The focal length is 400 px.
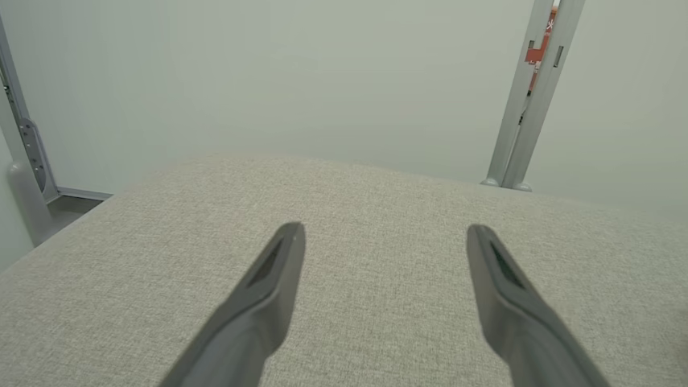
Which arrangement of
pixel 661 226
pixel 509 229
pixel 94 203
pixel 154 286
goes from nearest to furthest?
pixel 154 286 → pixel 509 229 → pixel 661 226 → pixel 94 203

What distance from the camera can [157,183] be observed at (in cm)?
43.0

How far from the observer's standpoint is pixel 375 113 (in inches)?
29.50

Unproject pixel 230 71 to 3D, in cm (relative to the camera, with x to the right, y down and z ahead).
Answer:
(-21.0, -22.8, 76.0)

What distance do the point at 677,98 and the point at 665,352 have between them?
605mm

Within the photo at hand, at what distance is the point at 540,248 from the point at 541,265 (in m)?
0.026

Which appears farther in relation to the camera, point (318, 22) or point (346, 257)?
point (318, 22)

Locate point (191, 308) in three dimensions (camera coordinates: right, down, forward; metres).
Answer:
(-0.099, 0.076, 0.259)

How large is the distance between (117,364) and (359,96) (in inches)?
23.90

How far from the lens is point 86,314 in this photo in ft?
0.837

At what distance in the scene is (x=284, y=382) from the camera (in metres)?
0.212

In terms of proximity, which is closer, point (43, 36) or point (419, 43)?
point (419, 43)

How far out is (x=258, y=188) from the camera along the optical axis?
405 mm

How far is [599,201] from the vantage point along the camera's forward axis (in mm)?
740

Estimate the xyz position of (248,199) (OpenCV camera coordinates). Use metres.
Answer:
(-0.091, 0.006, 0.385)

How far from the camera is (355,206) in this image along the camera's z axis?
0.375m

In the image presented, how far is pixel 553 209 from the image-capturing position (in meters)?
0.400

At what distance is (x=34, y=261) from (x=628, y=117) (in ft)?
2.779

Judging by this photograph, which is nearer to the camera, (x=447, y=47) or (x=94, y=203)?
(x=447, y=47)

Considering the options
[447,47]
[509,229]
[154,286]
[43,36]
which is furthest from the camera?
[43,36]

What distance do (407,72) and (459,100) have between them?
0.106m

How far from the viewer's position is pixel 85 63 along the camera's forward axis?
2.625 ft

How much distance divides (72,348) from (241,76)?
61.4 cm
